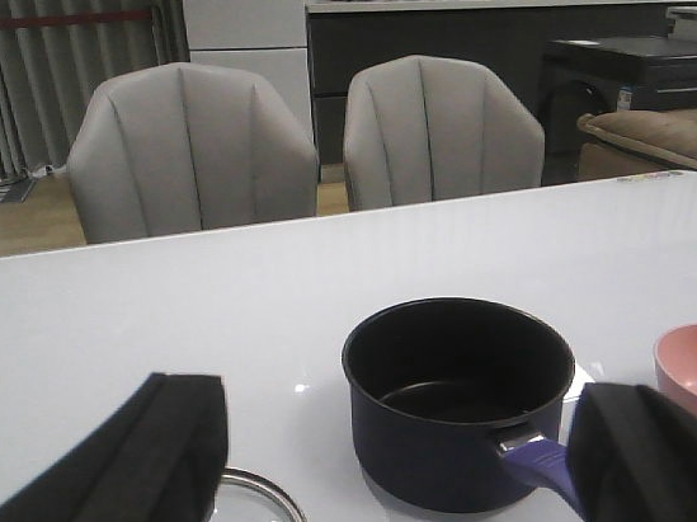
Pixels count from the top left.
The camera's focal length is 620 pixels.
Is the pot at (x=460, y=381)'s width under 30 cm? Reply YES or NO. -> YES
